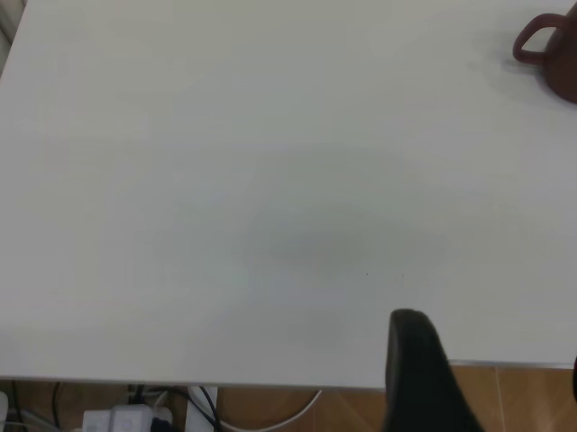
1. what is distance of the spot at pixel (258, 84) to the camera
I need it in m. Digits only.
0.568
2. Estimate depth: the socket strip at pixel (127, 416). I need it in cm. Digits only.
126.5
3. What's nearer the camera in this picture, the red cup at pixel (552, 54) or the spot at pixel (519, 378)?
red cup at pixel (552, 54)
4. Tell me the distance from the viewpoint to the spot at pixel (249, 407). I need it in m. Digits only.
1.385
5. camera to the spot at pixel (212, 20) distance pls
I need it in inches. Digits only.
23.8
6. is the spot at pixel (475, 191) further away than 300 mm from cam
yes
